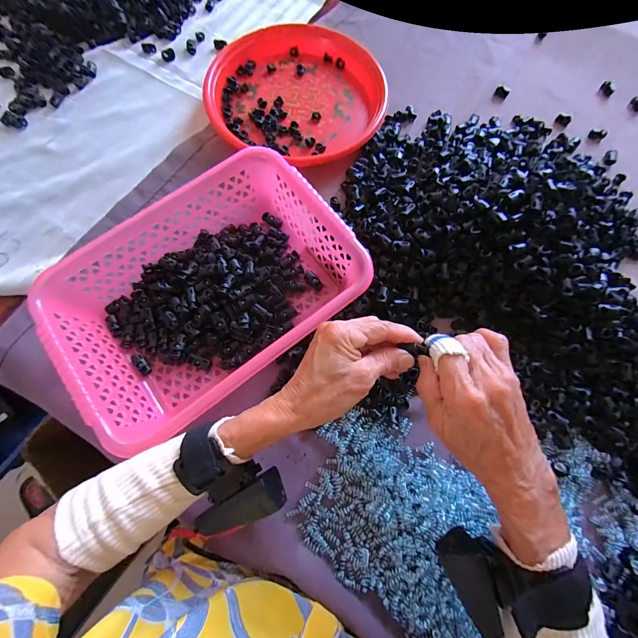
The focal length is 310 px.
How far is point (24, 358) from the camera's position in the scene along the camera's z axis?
14.89 inches

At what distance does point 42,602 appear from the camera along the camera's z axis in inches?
7.39

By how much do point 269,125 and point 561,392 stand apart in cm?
50.2

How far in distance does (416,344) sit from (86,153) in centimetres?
52.6

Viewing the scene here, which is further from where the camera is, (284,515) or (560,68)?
(560,68)

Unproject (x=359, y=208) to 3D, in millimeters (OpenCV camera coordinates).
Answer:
(52, -142, 403)

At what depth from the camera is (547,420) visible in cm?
34.2

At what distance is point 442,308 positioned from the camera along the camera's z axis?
37.8 cm

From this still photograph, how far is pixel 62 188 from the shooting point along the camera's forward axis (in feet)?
1.44

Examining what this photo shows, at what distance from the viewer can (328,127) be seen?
456 millimetres

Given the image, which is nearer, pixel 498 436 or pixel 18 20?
pixel 498 436

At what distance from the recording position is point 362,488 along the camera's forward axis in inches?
12.98

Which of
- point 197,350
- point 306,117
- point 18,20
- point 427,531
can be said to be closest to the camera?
point 427,531

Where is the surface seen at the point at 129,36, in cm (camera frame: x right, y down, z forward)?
(-31.2, -46.4, 51.5)

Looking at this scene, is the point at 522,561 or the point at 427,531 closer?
the point at 522,561

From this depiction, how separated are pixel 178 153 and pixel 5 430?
64.8cm

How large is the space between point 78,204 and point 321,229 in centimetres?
34.5

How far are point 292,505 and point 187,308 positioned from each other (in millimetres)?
246

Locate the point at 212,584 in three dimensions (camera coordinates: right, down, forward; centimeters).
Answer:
(-9.9, 24.6, 28.9)

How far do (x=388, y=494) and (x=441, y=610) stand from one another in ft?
0.35

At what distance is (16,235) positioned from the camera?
1.379ft

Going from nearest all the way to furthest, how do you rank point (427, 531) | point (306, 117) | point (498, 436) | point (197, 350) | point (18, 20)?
point (498, 436) → point (427, 531) → point (197, 350) → point (306, 117) → point (18, 20)

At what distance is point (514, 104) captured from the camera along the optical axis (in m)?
0.48
